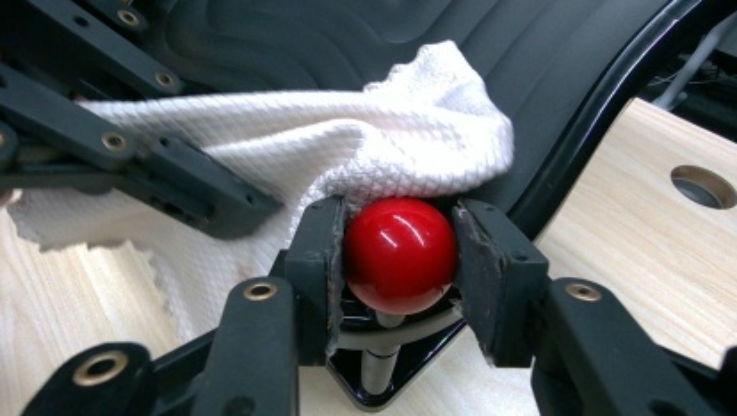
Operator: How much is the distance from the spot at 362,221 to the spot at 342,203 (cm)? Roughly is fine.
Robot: 1
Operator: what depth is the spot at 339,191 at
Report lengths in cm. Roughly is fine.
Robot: 10
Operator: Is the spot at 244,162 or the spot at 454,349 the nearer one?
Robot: spot at 244,162
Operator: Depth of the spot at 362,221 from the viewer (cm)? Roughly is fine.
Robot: 9
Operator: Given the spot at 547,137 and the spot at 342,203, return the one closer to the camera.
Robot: spot at 342,203
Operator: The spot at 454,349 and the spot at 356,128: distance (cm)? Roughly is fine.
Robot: 17
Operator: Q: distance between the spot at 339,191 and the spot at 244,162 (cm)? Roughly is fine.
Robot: 3
